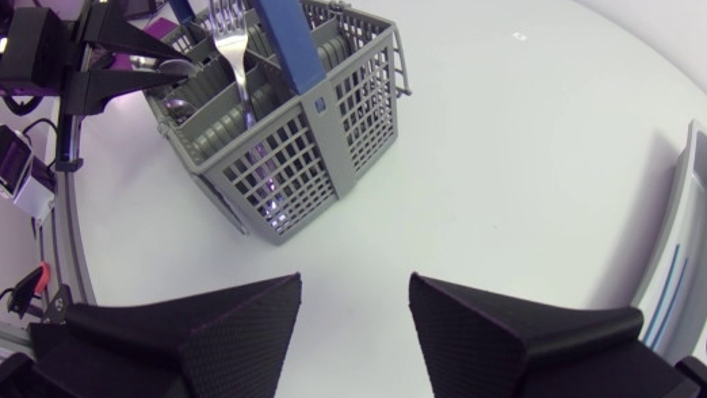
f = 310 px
- What distance is the basket at (305, 150) from the camera at, in cm?
- The depth is 18.3 centimeters.
- What distance is the surface at (554, 336) from the camera at, in cm?
- The depth is 3.9 centimeters.
- What distance is the surface at (381, 307) from the camera at, in cm?
- The depth is 20.7 centimeters.
- What distance is the surface at (202, 96) from the camera at, in cm?
- The depth is 21.4 centimeters.
- What distance is the surface at (493, 260) from the camera at, in cm?
- The depth is 20.9 centimeters.
- What distance is the surface at (103, 267) from the camera at, in cm?
- The depth is 26.3 centimeters.
- Need to know if the surface at (306, 211) is further from the camera than the surface at (151, 129).
- no
- Next, the distance between the surface at (202, 96) and the basket at (305, 150). Answer in cm.
- approx 10.9 centimeters
